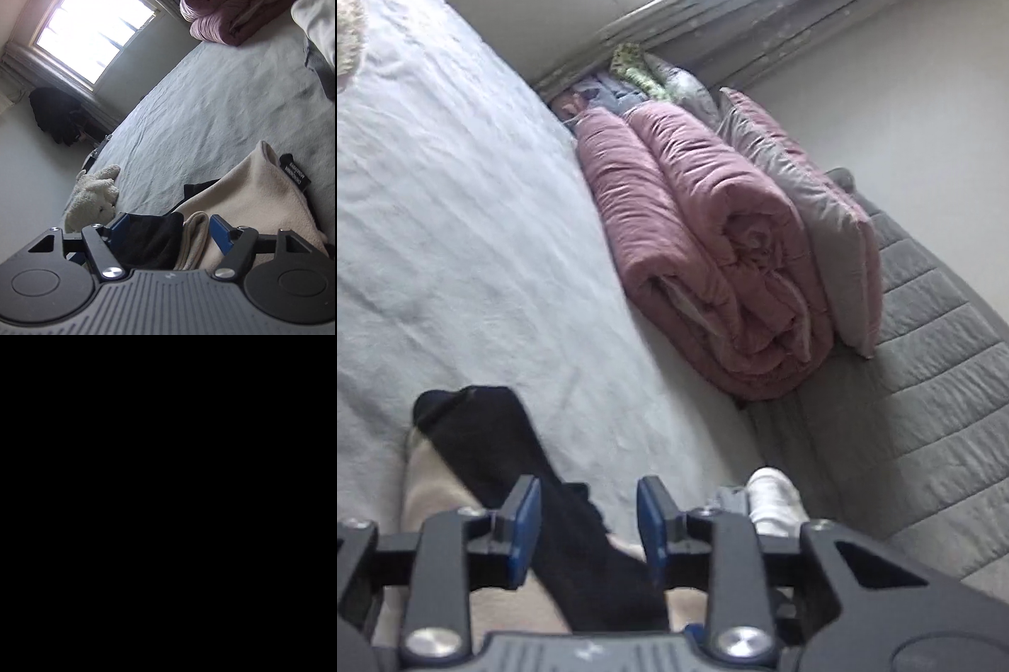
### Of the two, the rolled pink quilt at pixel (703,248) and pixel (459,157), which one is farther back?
rolled pink quilt at pixel (703,248)

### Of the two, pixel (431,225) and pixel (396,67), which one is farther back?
pixel (396,67)

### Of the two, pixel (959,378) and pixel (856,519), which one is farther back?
pixel (959,378)

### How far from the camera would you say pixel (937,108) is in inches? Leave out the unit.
64.7

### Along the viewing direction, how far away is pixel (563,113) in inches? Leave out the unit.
68.5

